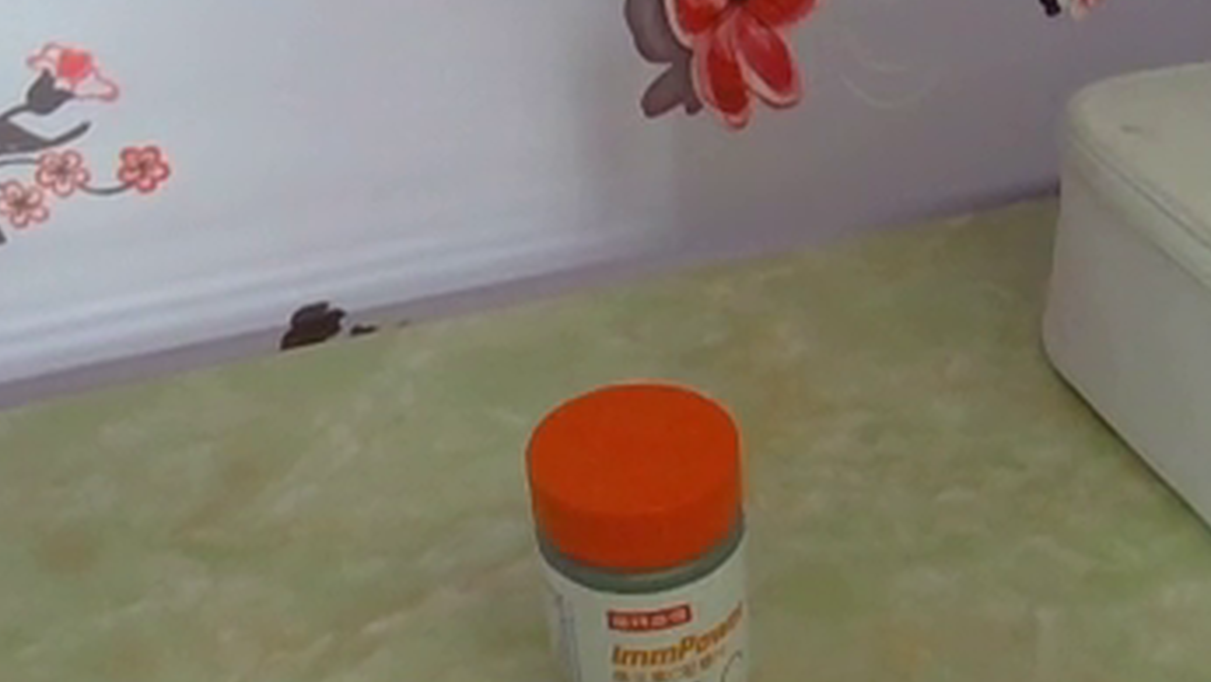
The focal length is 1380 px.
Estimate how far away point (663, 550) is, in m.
0.318
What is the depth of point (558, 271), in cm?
63.2
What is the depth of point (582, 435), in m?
0.332
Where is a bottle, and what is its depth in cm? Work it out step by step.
Location: (638, 459)
Endpoints: (546, 600), (742, 591)
Apparent size = sqrt((742 - 546)^2 + (600 - 591)^2) = 196 px
True size: about 4.8 cm
Distance = focal length * true size / apparent size = 1380 * 4.8 / 196 = 33.8 cm
